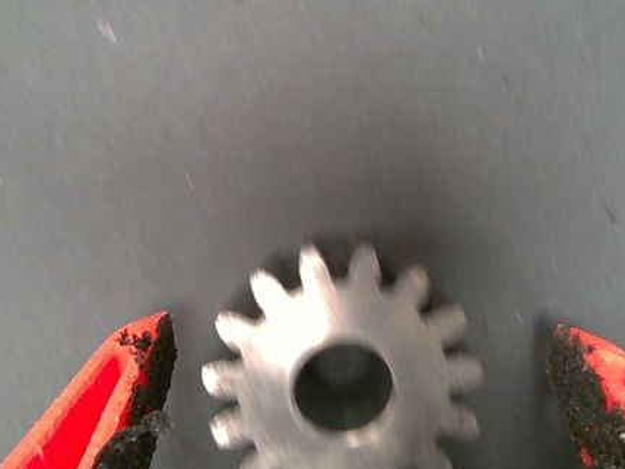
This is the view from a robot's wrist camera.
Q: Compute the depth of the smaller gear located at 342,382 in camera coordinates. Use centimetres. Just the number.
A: 11.1
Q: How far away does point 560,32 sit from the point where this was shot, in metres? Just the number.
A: 0.109
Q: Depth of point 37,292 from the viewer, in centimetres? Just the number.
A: 11.3
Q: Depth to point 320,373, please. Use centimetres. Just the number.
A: 11.1
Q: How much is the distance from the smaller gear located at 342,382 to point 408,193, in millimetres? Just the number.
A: 38
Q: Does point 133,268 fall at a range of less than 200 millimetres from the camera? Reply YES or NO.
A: YES
